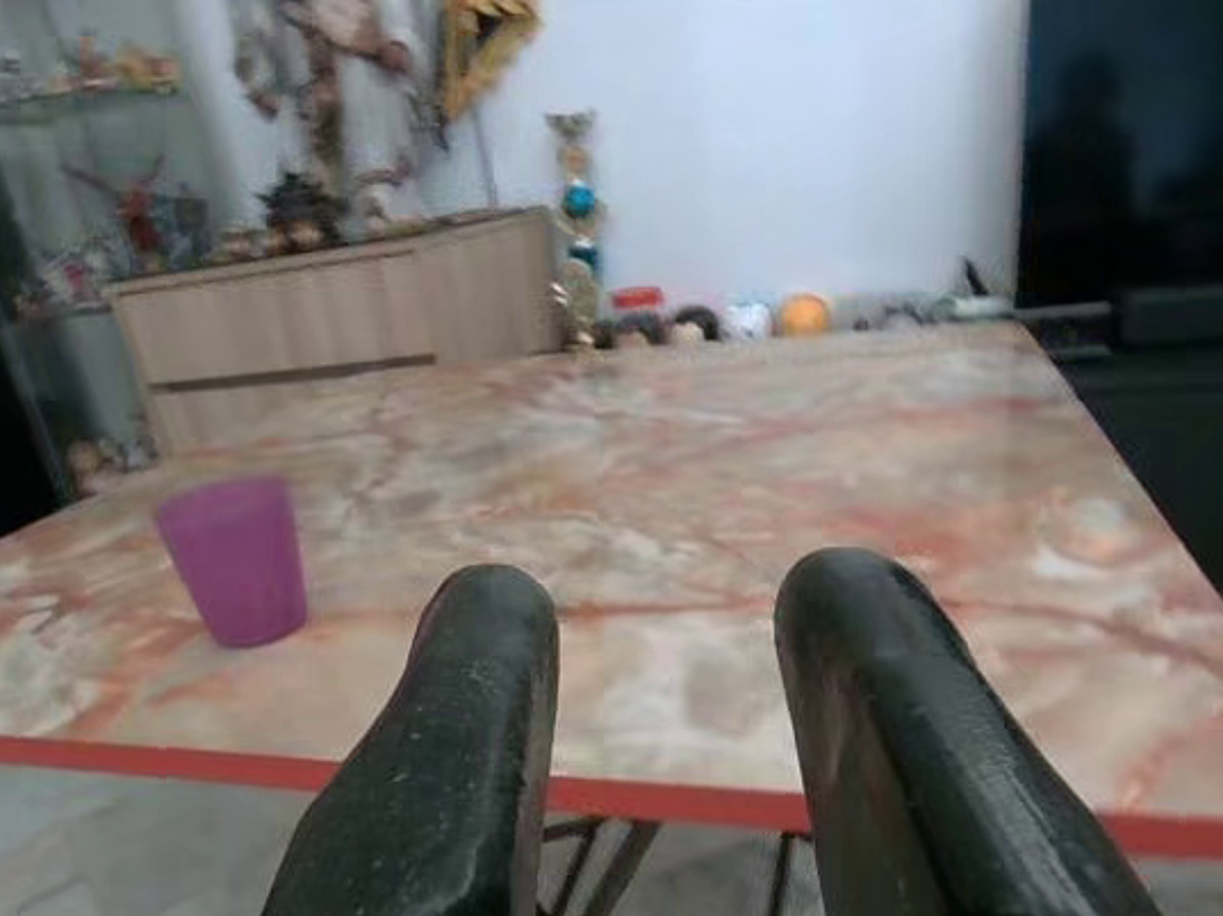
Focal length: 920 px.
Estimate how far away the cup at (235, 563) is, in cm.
46.4
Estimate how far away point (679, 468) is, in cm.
70.0
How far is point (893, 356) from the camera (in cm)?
95.2
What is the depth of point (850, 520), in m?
0.564
